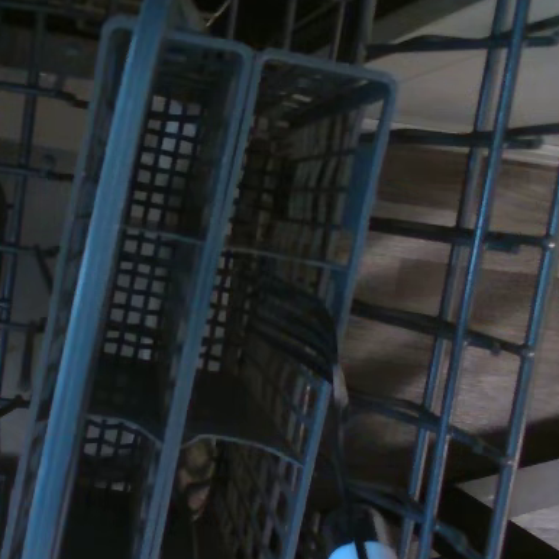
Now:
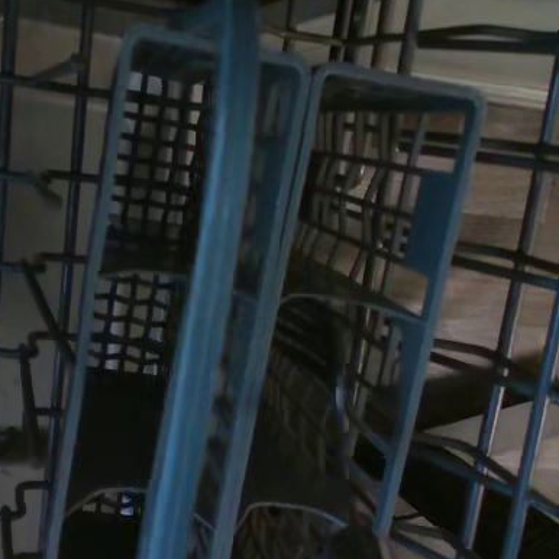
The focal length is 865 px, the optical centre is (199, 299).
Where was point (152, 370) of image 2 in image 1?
[146, 354]
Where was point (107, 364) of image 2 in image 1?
[107, 347]
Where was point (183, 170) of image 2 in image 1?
[181, 175]
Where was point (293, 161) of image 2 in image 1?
[236, 128]
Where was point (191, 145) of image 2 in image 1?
[189, 153]
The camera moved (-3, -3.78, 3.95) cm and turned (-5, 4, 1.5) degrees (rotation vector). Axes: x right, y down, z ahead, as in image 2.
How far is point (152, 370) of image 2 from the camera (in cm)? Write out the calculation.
Match in image 1: (146, 354)
Lens distortion: small
Corrected for the turn = (146, 354) rotated by (5, -4, -1.5) degrees = (86, 281)
Disparity in y = 281 - 370 = -89 px
Pixels from centre = 281 - 299 = -18 px
Depth = (focal length · move down - pixels from centre · move ahead) / disparity = (865 · (-3.78) - (-18) · 3.95) / (-89) = (-3269.7 - (-71.1)) / (-89) = -3198.6 / (-89) = 35.9 cm
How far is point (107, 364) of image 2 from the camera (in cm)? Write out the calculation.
Match in image 1: (107, 347)
Lens distortion: small
Corrected for the turn = (107, 347) rotated by (5, -4, -1.5) degrees = (46, 275)
Disparity in y = 275 - 364 = -89 px
Pixels from centre = 275 - 299 = -24 px
Depth = (focal length · move down - pixels from centre · move ahead) / disparity = (865 · (-3.78) - (-24) · 3.95) / (-89) = (-3269.7 - (-94.8)) / (-89) = -3174.9 / (-89) = 35.7 cm
